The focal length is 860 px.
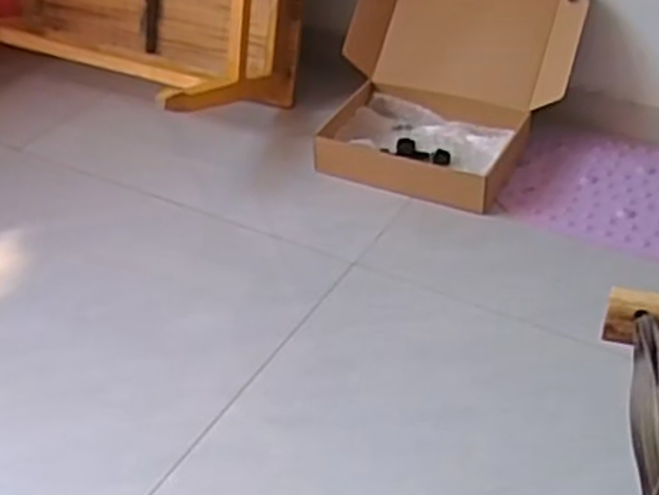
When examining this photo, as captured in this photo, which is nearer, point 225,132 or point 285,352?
point 285,352

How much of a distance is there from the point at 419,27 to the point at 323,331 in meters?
0.813

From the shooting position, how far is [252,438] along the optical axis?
3.947 ft

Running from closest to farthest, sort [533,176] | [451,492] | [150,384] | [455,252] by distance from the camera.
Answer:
[451,492], [150,384], [455,252], [533,176]

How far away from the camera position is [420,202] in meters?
1.657

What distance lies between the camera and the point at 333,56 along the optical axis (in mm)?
1942

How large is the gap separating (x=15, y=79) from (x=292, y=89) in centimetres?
78.8

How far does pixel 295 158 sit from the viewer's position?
76.16 inches

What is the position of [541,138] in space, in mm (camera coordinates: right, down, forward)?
(466, -240, 1884)

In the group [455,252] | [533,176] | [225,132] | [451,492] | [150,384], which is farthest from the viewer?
[225,132]

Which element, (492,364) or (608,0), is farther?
(608,0)

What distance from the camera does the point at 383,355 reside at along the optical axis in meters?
1.350

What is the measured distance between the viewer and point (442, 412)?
124.5 centimetres

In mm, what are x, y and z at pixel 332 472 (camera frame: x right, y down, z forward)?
(4, 305, 1155)

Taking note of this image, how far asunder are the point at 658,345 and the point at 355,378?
89.3 cm

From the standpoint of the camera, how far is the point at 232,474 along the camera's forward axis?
3.753 ft

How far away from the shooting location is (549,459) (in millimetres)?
1120

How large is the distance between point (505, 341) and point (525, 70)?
702mm

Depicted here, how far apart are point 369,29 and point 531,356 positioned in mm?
918

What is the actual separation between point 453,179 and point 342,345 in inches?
17.74

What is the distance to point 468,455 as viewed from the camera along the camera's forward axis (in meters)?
1.162

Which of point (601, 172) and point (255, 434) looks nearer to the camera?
point (255, 434)

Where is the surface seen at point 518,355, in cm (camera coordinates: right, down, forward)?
(29.1, 16.6, 131.1)
